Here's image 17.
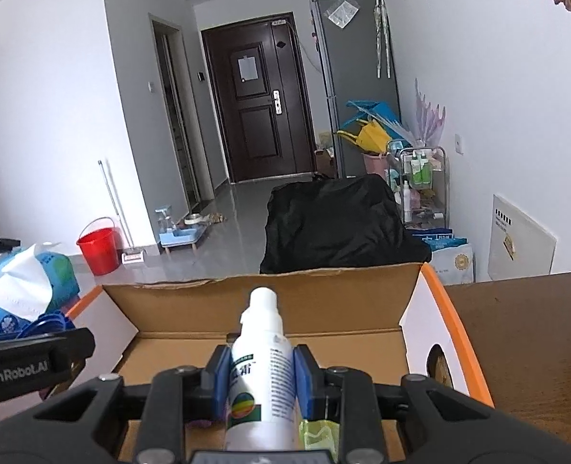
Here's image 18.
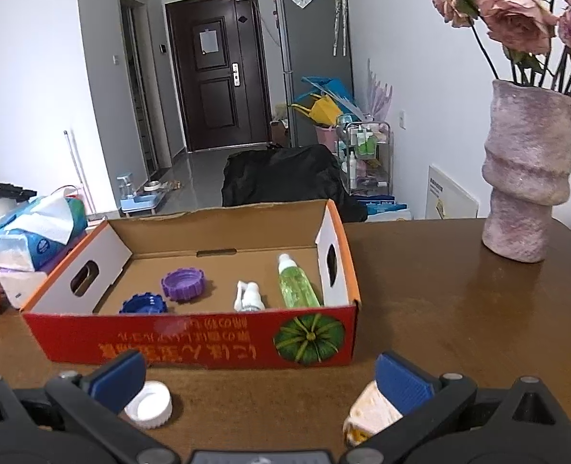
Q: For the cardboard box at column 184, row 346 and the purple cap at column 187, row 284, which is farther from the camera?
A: the purple cap
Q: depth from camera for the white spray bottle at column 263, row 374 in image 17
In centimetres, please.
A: 11 cm
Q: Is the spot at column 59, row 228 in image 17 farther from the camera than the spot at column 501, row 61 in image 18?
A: yes
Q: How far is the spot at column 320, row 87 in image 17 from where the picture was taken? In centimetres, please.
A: 418 cm
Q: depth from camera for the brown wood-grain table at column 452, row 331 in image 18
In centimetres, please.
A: 32 cm
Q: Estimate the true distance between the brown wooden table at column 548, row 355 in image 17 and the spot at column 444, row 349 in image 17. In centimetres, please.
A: 14 cm
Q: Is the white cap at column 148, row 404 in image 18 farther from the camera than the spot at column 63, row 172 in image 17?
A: no
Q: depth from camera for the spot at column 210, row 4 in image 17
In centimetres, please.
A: 383 cm
